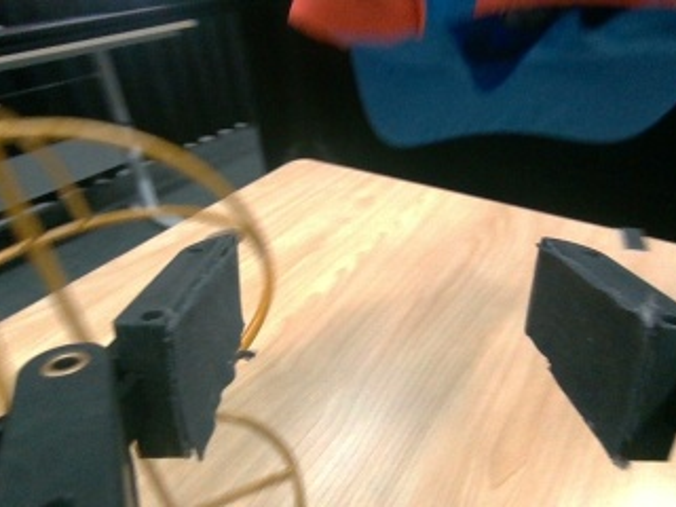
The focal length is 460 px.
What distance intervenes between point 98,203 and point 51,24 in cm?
111.8

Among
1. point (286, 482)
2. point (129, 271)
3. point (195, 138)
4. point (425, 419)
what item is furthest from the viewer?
point (195, 138)

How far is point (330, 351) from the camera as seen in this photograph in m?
0.403

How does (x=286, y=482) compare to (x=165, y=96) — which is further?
(x=165, y=96)

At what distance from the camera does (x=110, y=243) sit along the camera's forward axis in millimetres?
1780

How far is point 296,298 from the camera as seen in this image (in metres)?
0.467

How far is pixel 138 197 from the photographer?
6.709 feet

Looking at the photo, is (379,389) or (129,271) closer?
(379,389)

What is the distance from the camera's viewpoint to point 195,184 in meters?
2.148

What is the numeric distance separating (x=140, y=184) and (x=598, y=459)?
1858mm

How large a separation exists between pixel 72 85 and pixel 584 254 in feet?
7.273

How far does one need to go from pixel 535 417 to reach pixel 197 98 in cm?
249.3

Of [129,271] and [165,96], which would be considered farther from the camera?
[165,96]

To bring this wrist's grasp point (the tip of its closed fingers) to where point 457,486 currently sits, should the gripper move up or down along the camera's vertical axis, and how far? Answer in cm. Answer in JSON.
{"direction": "down", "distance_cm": 14.4}

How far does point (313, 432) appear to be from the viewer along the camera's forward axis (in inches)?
13.28

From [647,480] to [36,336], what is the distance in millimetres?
519

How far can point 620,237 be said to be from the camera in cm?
51.6

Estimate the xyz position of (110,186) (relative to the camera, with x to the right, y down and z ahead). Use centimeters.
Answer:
(-106.6, -31.2, 216.4)

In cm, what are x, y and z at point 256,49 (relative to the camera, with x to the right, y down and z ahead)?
(-25.8, -64.8, 145.9)

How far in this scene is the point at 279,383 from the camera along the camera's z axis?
37.7 centimetres

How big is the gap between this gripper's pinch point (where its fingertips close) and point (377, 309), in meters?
0.335

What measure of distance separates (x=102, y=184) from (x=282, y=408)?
2.182m

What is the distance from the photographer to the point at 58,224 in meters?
1.893

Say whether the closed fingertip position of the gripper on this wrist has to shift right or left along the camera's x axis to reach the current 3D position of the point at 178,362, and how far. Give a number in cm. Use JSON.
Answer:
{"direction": "left", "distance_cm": 3.6}

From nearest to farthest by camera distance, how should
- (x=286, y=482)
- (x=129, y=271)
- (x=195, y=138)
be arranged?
(x=286, y=482) → (x=129, y=271) → (x=195, y=138)

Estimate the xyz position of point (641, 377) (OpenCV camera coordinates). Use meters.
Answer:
(0.047, 0.019, 0.069)

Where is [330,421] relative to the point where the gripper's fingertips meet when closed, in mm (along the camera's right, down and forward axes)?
(-17, 118, 230)
